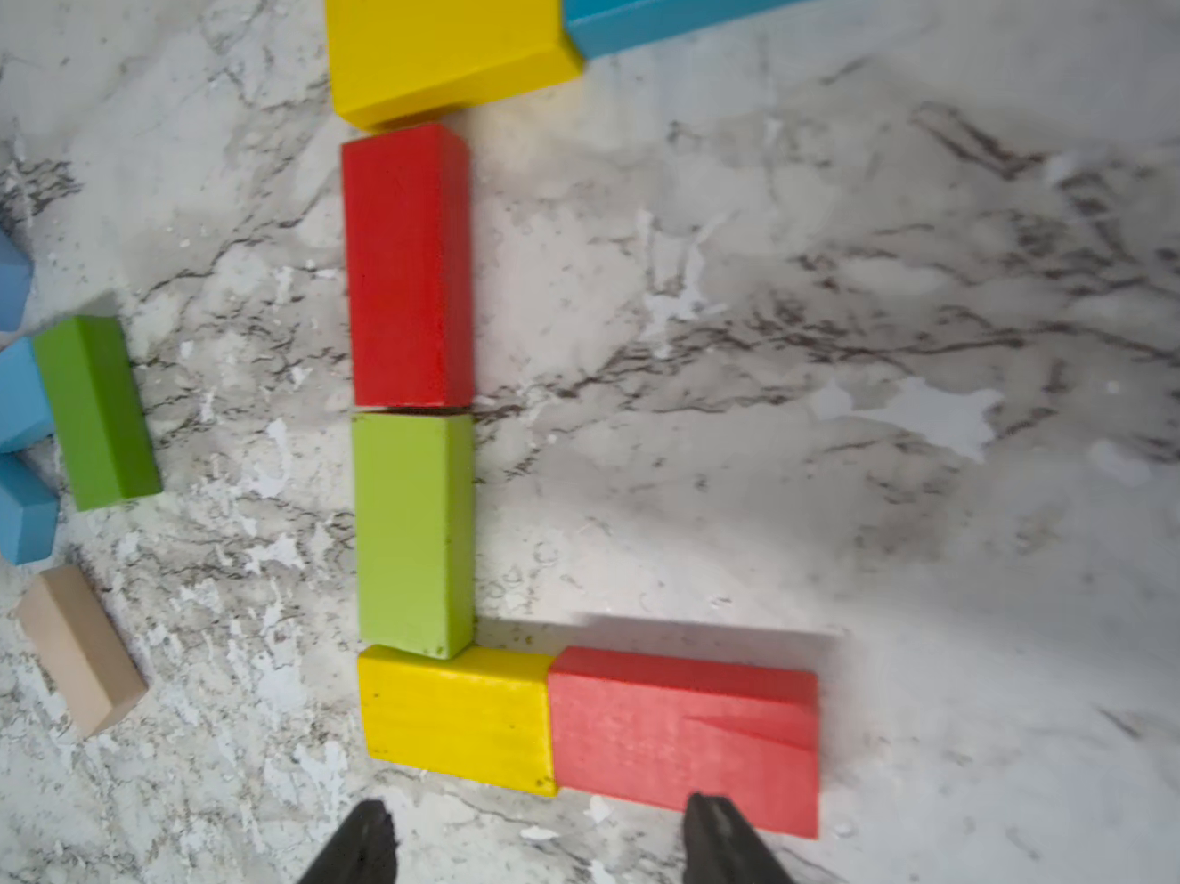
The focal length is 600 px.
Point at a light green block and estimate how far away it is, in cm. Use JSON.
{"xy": [413, 531], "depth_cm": 15.7}
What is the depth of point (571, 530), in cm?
15.4
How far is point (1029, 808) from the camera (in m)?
0.122
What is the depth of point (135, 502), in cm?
22.7
